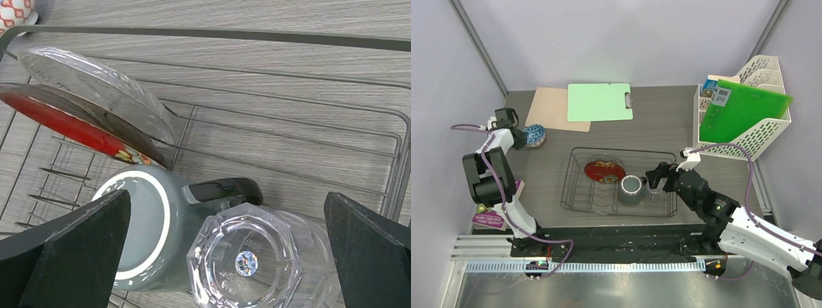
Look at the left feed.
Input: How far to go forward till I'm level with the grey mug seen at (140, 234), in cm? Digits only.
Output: 1.7
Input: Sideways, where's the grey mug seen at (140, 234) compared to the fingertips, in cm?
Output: left 5.4
